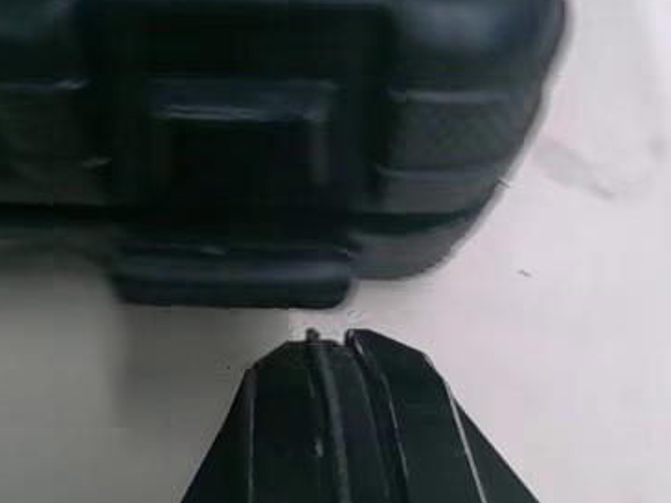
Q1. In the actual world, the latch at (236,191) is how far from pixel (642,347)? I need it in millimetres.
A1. Around 66 mm.

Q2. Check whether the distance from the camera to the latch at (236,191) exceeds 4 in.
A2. No.

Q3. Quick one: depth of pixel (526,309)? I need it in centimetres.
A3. The depth is 10.8 cm.

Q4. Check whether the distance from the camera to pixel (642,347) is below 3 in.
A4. No.

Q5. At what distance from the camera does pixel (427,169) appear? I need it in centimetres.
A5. Its depth is about 7.5 cm.

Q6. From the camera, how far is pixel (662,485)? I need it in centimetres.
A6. Somewhere near 10.2 cm.

